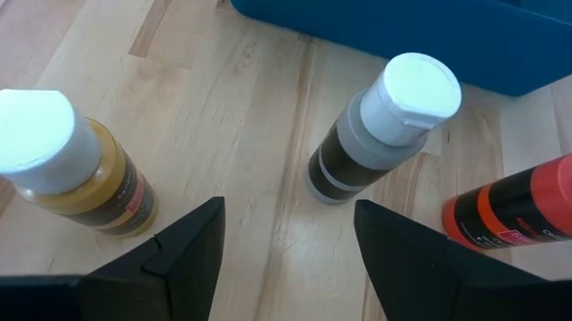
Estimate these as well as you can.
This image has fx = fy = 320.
Shifting the dark bottle at column 382, row 127 which way, left or right in the camera view, would widen the horizontal gap between it and the yellow-brown bottle at column 58, row 169?
right
To measure how far the yellow-brown bottle at column 58, row 169 is from the gripper, holding the tape's zero end at the gripper, which way would the tape run as seen from the camera, left or right?
left
